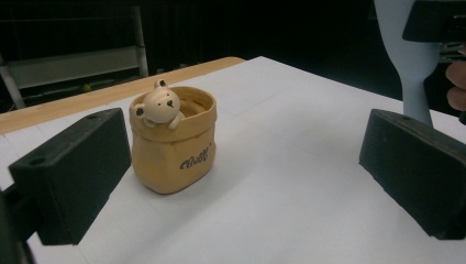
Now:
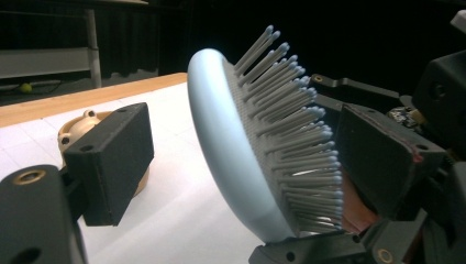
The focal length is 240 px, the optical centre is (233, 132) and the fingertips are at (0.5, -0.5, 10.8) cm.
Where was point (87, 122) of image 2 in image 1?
[159, 92]
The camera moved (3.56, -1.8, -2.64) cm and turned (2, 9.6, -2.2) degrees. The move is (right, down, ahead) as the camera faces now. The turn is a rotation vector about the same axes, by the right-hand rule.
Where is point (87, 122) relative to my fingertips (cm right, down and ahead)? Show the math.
Match in image 1: (159, 92)
Lens distortion: small
Corrected for the turn = (159, 92) rotated by (-2, -9.6, 2.2) degrees = (114, 94)
Disparity in y = 94 - 122 = -28 px
Pixels from centre = 94 - 132 = -38 px
Depth = (focal length * move down - pixels from centre * move ahead) / disparity = (240 * (-1.8) - (-38) * (-2.64)) / (-28) = (-432 - 100.32) / (-28) = -532.32 / (-28) = 19.0 cm
Right of the camera = (x - centre x) * depth / focal length = (87 - 233) * 19.0 / 240 = -11.6 cm
Down from the camera = (y - centre y) * depth / focal length = (122 - 132) * 19.0 / 240 = -0.8 cm
From the fingertips = (right, down, depth) - fingertips = (-11.6, -0.8, 19.0) - (0.5, -0.5, 10.8) = (-12.1, -0.3, 8.2) cm
Between the fingers? no
